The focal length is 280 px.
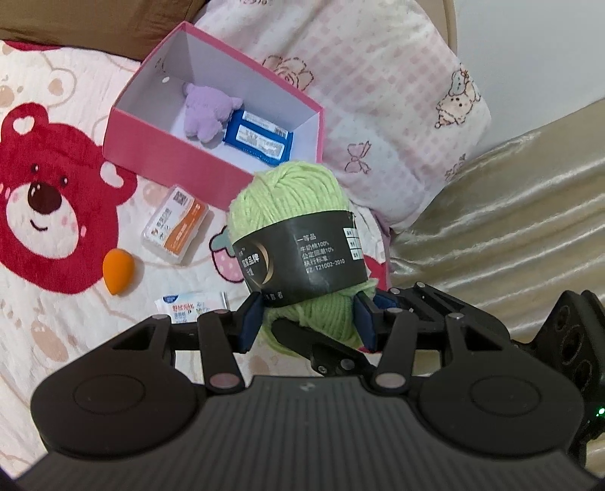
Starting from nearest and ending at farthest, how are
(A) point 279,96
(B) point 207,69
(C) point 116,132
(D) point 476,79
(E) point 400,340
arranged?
(E) point 400,340
(C) point 116,132
(B) point 207,69
(A) point 279,96
(D) point 476,79

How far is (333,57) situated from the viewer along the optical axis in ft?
1.34

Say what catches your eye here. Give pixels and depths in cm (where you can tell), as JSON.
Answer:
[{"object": "orange sponge", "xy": [118, 272], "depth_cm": 25.7}, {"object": "sachet", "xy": [189, 306], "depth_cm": 31.1}, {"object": "pink box", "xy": [159, 151], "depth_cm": 28.0}, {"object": "blue wipes packet", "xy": [257, 138], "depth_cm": 45.8}, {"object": "card pack", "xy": [176, 223], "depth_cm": 32.2}, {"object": "bear-print bedspread", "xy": [57, 321]}]

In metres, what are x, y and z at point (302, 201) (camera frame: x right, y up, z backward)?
(-0.001, 0.017, -0.151)

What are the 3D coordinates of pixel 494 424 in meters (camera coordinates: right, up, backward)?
(0.039, -0.040, -0.038)

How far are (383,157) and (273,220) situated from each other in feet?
1.47

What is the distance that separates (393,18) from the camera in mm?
351

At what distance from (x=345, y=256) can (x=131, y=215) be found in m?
0.29

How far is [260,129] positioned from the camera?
458 millimetres

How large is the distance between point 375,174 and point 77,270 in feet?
1.74

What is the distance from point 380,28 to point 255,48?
21.0cm

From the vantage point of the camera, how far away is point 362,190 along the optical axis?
1.891 feet

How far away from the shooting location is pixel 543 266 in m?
0.54

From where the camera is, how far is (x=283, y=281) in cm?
13.6

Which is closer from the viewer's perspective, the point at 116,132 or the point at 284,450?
the point at 284,450

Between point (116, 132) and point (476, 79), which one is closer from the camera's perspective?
point (116, 132)

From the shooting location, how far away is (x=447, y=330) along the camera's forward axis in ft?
0.27

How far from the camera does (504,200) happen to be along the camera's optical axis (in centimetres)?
71.0
